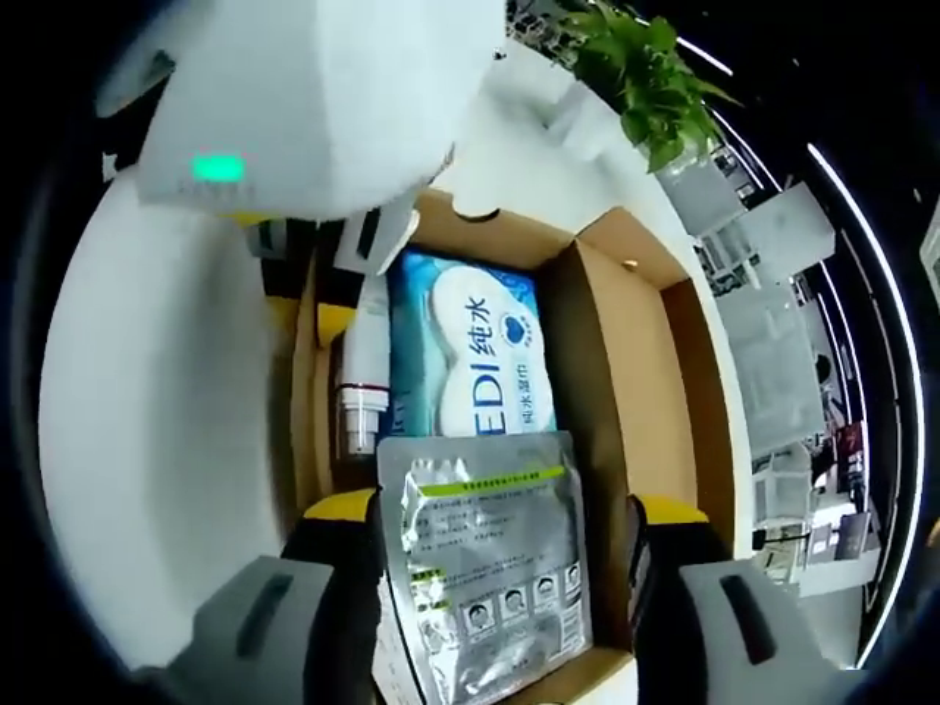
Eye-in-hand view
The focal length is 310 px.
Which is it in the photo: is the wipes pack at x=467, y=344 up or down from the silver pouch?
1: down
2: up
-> 2
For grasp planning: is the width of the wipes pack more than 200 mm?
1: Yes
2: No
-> 2
